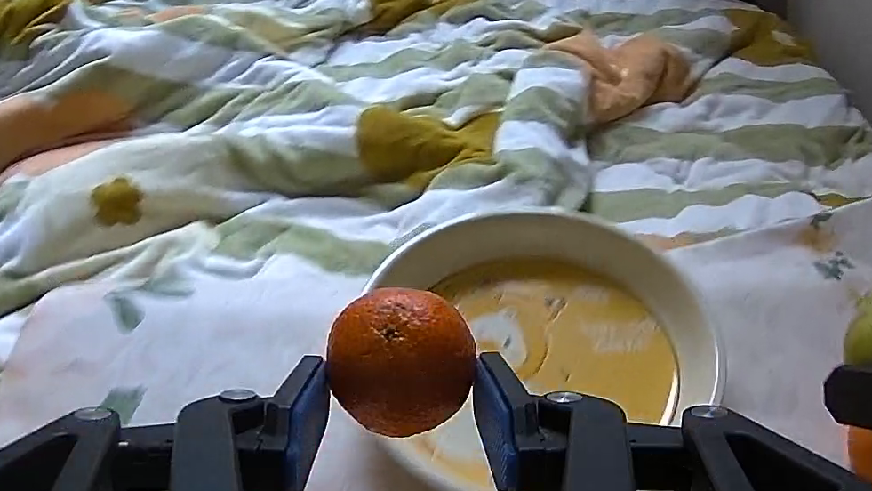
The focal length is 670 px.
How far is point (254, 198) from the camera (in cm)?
74.0
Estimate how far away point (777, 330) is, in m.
0.350
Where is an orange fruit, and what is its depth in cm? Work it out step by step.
Position in the image: (399, 348)
Edge pixels: (326, 362), (475, 362)
Apparent span = 475 - 326 = 149 px
Real span: about 3.0 cm
Distance from the camera = focal length * real span / apparent span = 670 * 3.0 / 149 = 13.5 cm
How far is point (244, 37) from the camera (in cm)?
91.8
